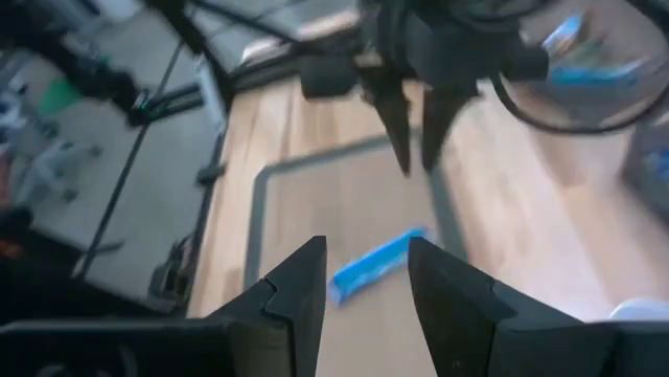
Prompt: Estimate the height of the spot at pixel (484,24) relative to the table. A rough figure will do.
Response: It's 26 cm up.

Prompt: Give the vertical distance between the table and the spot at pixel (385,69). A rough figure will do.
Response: Its height is 23 cm.

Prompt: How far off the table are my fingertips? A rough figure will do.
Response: I'd estimate 29 cm.

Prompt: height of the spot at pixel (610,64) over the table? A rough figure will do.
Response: Its height is 3 cm.

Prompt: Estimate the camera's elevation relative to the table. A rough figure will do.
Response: The camera is at 39 cm.

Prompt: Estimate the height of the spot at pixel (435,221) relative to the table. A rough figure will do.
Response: Its height is 0 cm.

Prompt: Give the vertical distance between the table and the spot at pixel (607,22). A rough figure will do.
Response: It's 3 cm up.

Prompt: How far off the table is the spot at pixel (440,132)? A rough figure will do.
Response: Its height is 17 cm.

